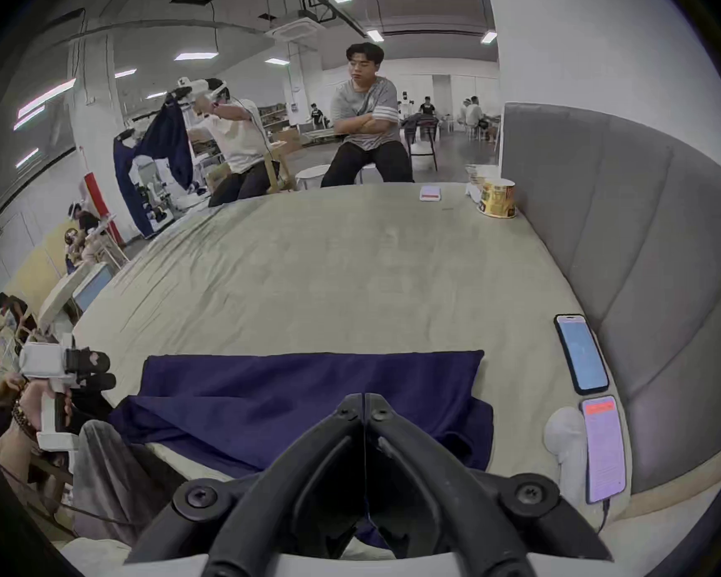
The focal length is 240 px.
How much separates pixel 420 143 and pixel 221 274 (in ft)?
10.17

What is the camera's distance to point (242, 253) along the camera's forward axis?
680 mm

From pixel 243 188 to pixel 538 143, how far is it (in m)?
1.48

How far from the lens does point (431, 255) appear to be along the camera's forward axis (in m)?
0.54

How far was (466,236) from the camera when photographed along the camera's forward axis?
0.58 meters

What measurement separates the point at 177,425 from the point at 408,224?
0.71 m

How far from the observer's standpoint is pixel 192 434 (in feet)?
0.83

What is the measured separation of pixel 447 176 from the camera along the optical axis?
278.4 centimetres

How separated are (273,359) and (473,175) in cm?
299.8

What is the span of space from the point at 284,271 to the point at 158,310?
1.394ft

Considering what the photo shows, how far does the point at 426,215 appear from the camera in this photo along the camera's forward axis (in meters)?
0.70

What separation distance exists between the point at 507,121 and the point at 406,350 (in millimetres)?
924

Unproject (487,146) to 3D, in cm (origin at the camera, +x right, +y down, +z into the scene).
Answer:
(301.0, -339.2, 447.5)

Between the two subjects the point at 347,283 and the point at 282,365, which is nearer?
the point at 282,365

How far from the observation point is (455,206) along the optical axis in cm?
73.7

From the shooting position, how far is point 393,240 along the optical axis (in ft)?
1.99

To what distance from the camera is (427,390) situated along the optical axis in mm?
284

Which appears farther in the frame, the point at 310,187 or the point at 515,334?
the point at 310,187

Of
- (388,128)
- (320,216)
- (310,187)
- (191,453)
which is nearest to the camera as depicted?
(191,453)

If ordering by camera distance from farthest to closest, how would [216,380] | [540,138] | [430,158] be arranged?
[430,158] > [540,138] > [216,380]

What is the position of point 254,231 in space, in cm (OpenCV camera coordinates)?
(-38.5, -21.0, 79.6)

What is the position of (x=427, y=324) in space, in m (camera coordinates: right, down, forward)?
(0.114, 0.061, 0.391)

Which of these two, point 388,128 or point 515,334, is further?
point 388,128
